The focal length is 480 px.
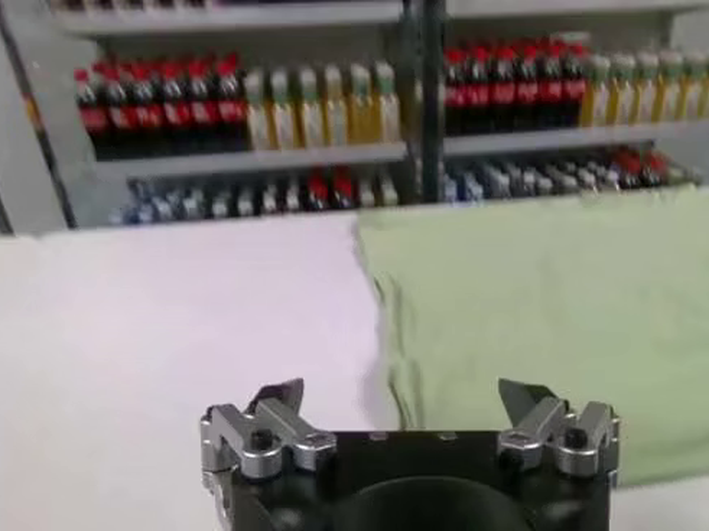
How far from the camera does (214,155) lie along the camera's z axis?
1.332m

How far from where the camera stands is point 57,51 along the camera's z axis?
128.7 centimetres

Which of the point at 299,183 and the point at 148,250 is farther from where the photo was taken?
the point at 299,183

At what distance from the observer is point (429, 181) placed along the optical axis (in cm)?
131.6

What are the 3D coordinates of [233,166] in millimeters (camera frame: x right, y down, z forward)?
(-337, -275, 1350)

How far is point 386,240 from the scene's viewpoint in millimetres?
602

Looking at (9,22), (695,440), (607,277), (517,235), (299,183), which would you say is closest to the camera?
(695,440)

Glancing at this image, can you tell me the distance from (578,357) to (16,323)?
0.523m

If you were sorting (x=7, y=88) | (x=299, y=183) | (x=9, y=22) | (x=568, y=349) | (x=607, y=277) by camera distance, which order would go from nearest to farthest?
1. (x=568, y=349)
2. (x=607, y=277)
3. (x=9, y=22)
4. (x=299, y=183)
5. (x=7, y=88)

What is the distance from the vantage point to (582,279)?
0.494 m

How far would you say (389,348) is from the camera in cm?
39.8

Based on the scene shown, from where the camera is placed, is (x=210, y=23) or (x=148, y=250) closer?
(x=148, y=250)

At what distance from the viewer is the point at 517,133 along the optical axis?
138.5 centimetres

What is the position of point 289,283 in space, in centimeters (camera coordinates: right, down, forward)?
(-6.9, 2.0, 51.7)

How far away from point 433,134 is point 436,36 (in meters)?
0.236

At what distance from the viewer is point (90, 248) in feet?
2.043

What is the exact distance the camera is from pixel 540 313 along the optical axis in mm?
441

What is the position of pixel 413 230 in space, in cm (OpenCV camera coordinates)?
(7.9, -4.6, 62.4)

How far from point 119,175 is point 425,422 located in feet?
4.196

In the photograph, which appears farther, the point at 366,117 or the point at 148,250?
the point at 366,117

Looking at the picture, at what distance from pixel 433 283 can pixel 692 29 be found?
1.671 meters

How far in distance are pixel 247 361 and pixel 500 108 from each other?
47.72 inches

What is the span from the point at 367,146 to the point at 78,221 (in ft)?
2.719
